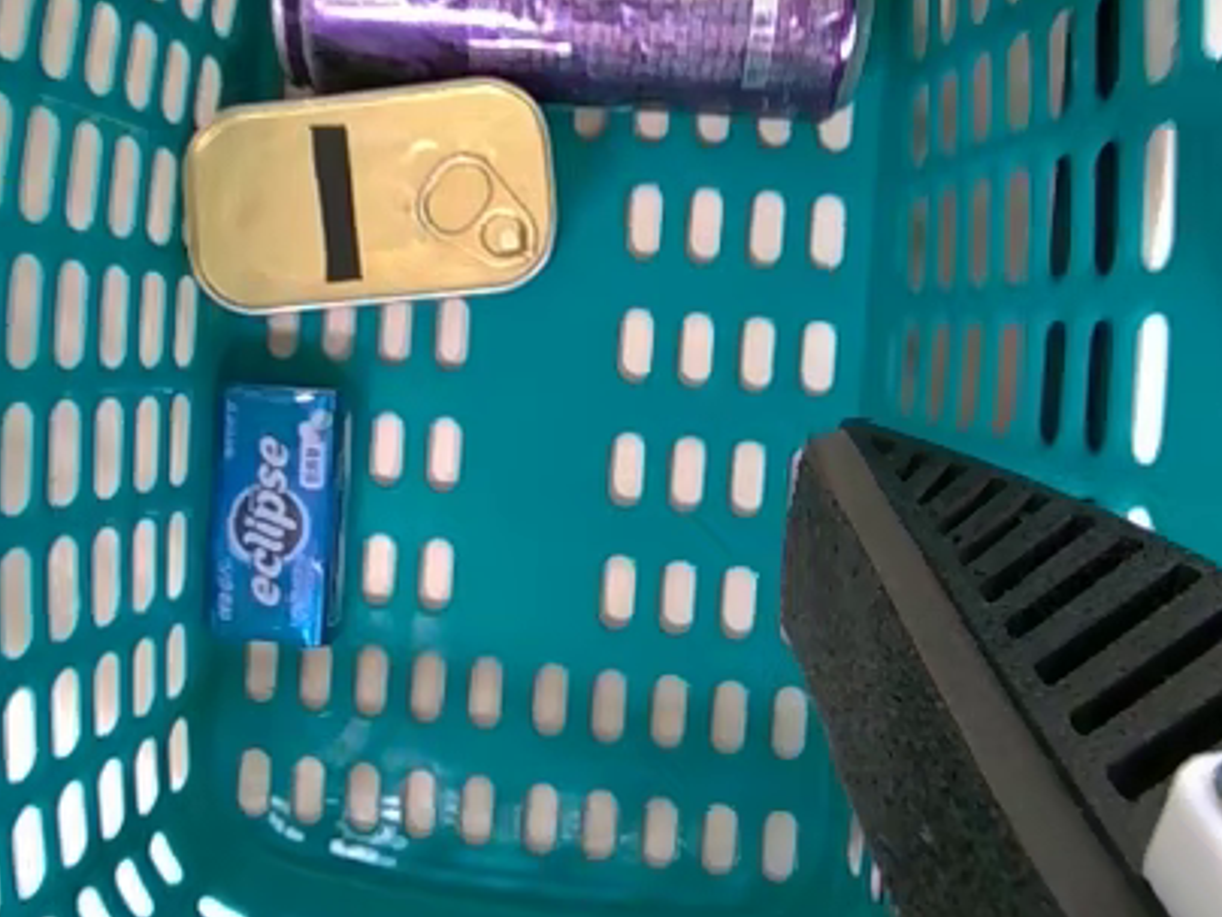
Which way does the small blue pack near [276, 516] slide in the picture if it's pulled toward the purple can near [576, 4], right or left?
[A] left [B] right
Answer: B
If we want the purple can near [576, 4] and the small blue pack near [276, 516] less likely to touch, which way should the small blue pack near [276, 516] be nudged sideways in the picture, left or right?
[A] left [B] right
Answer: A
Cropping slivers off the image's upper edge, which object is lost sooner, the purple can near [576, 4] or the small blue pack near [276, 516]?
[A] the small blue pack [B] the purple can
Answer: B
